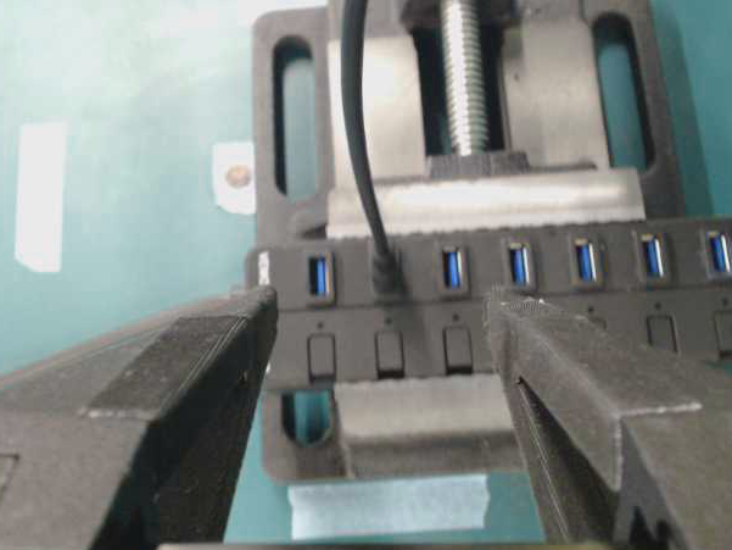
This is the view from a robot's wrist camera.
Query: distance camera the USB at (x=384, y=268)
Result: Around 22 centimetres.
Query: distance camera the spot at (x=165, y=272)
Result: Around 31 centimetres.
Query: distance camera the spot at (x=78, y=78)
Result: Around 33 centimetres.
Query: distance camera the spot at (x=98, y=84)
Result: Around 33 centimetres.
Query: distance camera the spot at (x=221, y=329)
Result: Around 12 centimetres.
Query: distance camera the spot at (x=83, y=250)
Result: Around 31 centimetres.
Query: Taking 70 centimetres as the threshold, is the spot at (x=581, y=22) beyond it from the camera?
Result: No
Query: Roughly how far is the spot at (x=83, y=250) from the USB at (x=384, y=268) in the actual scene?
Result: Roughly 15 centimetres in a straight line.
